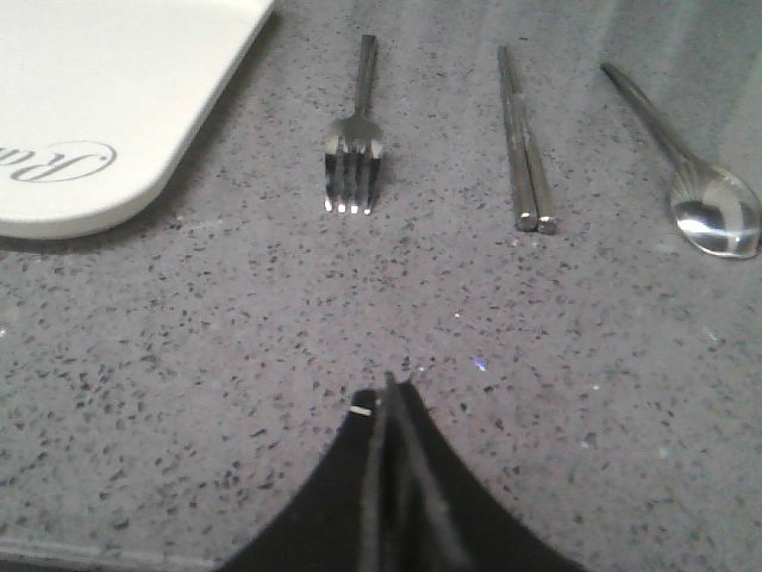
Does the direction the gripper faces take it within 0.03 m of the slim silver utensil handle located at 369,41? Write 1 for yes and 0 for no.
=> 0
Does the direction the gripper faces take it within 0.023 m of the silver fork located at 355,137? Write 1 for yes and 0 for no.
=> 0
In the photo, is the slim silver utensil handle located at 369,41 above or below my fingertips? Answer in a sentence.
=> The slim silver utensil handle located at 369,41 appears above the fingertips in the photo.
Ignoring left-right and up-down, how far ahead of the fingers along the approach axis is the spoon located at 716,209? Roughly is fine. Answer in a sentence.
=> In the gripper's forward direction, the gap from the tips to the spoon located at 716,209 measures 13 cm.
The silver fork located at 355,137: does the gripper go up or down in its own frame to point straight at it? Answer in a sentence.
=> In the gripper frame, pointing straight at the silver fork located at 355,137 requires the gripper to move up.
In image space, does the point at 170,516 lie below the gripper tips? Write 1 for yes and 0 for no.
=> 1.
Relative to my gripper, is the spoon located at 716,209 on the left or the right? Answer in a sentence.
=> The lateral correction needed for the spoon located at 716,209 is to the right.
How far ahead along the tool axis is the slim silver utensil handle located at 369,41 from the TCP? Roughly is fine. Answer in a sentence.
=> Along the gripper's pointing direction, the slim silver utensil handle located at 369,41 lies ahead of the fingertips by 28 cm.
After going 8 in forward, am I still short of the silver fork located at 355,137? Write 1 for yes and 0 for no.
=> 0
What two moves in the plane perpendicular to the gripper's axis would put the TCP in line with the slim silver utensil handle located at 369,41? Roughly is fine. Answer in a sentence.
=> To center the slim silver utensil handle located at 369,41 on the tool axis, the gripper moves 1 cm to the left and 8 cm up.
